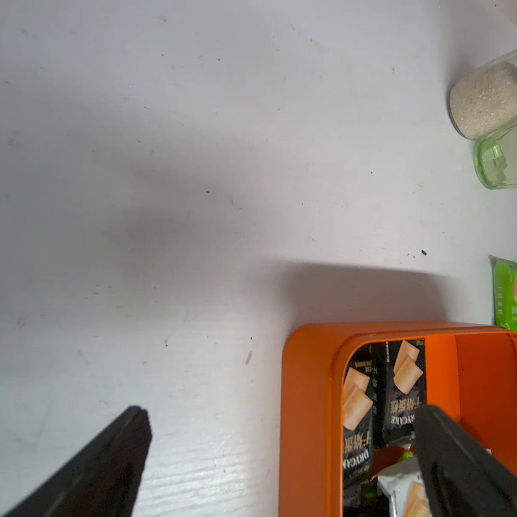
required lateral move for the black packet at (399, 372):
right
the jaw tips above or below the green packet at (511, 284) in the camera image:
below
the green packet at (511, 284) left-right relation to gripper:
right
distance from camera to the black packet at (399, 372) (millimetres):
199
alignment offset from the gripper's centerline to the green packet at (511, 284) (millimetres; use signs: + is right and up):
(242, -79)
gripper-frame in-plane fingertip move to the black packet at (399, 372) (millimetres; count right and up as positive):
(79, -70)
